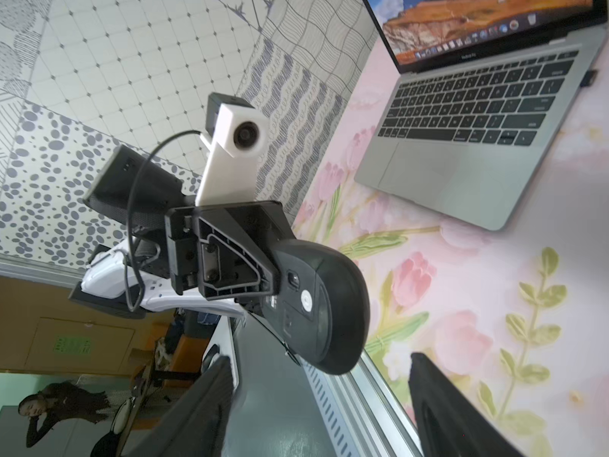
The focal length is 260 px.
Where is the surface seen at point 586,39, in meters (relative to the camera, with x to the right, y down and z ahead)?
(0.290, -0.180, 0.241)

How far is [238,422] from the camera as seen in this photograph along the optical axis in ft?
2.150

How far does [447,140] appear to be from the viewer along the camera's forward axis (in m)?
0.355

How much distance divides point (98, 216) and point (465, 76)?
31.54 inches

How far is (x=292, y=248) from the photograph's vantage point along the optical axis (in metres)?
0.148

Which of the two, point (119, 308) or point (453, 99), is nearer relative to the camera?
point (453, 99)

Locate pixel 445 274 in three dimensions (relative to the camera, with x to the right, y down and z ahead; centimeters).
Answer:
(17.8, 5.3, 31.2)

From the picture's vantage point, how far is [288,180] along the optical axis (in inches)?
30.10

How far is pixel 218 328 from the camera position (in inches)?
37.82

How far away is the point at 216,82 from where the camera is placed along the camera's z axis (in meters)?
0.615

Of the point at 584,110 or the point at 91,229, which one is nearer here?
the point at 584,110

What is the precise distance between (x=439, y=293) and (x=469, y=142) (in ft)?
0.623

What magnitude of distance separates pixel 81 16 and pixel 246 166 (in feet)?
1.879

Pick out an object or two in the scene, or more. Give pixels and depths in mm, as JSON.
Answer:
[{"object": "black oval mouse", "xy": [325, 309], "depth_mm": 120}, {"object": "wireless mouse receiver", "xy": [590, 77], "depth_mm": 233}, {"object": "silver laptop", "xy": [451, 174], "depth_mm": 334}]

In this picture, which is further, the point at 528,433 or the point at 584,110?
the point at 584,110

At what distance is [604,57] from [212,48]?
0.658 m

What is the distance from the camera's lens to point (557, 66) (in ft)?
0.847

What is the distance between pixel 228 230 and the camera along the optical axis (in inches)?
7.18
